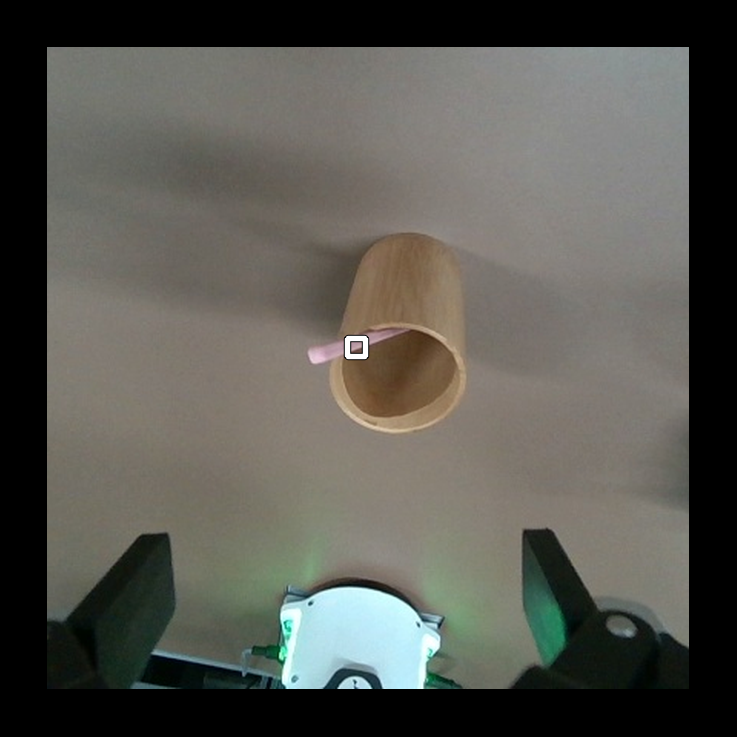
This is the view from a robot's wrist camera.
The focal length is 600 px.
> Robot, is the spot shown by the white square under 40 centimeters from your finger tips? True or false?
true
